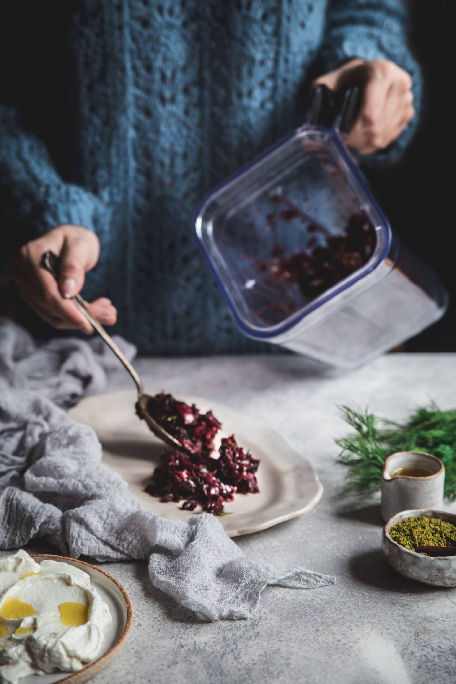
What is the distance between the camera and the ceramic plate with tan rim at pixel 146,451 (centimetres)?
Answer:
85.5 cm
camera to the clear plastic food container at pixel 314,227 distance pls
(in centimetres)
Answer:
94.9 cm
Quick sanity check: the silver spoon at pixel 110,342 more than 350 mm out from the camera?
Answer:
yes
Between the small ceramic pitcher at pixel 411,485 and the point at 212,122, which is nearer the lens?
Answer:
the small ceramic pitcher at pixel 411,485
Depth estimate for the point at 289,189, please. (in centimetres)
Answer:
94.1 cm
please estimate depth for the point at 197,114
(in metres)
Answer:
1.036 m
